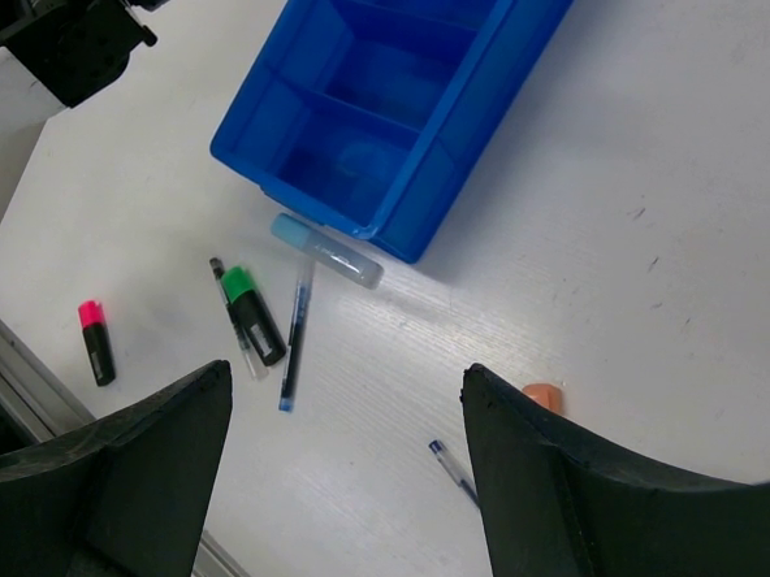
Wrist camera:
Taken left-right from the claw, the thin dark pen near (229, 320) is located 0.130 metres to the left.
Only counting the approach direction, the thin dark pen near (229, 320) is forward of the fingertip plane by 0.233 metres.
